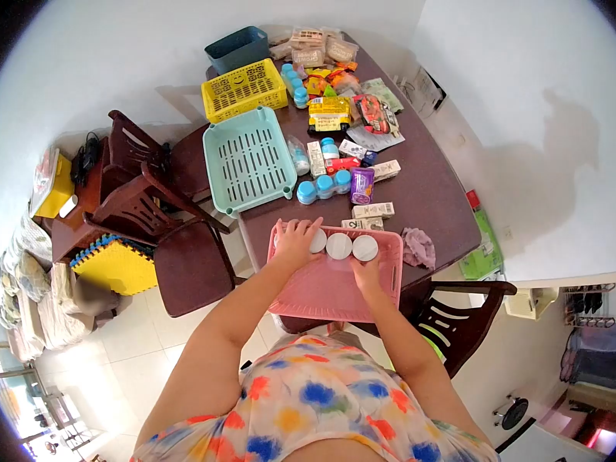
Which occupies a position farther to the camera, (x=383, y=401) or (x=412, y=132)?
(x=412, y=132)

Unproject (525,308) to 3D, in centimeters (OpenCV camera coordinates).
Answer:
(147.4, 51.5, 102.4)

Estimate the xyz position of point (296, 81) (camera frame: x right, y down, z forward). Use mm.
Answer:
(-49, -553, 747)

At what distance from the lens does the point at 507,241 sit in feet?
3.434

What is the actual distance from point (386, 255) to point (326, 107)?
525 millimetres

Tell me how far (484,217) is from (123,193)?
187.4cm

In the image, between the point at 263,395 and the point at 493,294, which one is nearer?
the point at 263,395

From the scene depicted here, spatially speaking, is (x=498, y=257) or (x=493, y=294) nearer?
(x=493, y=294)

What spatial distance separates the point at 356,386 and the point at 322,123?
2.465ft

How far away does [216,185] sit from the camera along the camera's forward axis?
28.32 inches

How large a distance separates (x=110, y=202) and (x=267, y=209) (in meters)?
0.619

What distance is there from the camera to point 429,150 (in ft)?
2.532

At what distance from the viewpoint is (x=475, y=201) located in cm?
124.3

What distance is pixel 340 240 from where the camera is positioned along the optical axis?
0.591 metres

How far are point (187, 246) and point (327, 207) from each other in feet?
2.326

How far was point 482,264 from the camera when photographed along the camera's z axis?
115.0cm

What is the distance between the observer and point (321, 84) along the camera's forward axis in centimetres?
76.8

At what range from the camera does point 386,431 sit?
0.177 metres

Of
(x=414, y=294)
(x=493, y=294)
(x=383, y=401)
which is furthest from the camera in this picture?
(x=414, y=294)

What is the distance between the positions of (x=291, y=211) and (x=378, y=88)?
24.32 inches

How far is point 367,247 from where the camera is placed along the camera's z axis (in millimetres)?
583

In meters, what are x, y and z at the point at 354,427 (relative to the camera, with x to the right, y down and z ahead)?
(0.048, 0.215, 0.189)

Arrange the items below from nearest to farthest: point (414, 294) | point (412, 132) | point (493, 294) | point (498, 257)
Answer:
1. point (493, 294)
2. point (412, 132)
3. point (414, 294)
4. point (498, 257)
